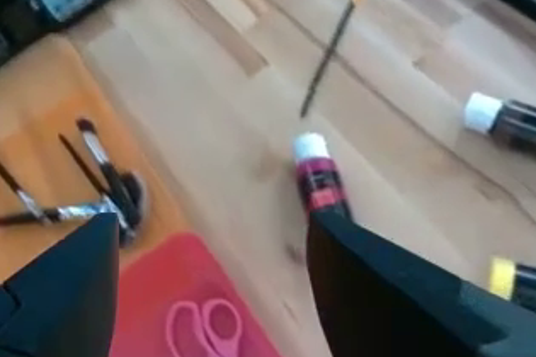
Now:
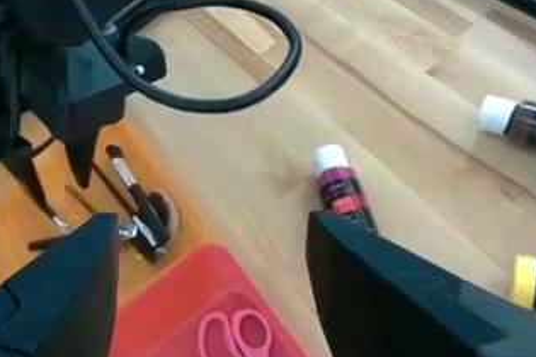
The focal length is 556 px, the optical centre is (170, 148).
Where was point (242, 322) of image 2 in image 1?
[213, 311]
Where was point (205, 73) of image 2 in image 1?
[183, 49]
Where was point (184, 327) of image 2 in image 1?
[153, 314]
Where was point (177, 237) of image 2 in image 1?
[149, 220]
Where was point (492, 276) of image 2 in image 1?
[466, 276]
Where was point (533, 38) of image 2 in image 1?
[521, 35]
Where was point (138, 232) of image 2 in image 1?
[108, 212]
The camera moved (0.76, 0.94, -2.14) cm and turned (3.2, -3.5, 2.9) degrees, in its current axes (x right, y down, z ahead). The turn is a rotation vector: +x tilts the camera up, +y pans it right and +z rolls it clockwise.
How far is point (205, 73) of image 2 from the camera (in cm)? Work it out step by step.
Match in image 1: (183, 49)
Lens distortion: small
With the camera's turn undone = (183, 49) rotated by (-3.2, 3.5, -2.9) degrees = (213, 79)
Disparity in x = 213 - 205 = 8 px, too small to triangulate
Depth: about 58.9 cm
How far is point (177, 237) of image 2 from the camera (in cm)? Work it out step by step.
Match in image 1: (149, 220)
Lens distortion: small
With the camera's turn undone = (149, 220) rotated by (-3.2, 3.5, -2.9) degrees = (187, 252)
Disparity in y = 252 - 237 = 15 px
Pixels from centre = 252 - 148 = 104 px
Depth = (focal length * move down - pixels from centre * move ahead) / disparity = (556 * 0.94 - 104 * (-2.14)) / 15 = (522.64 - (-222.56)) / 15 = 745.2 / 15 = 49.7 cm
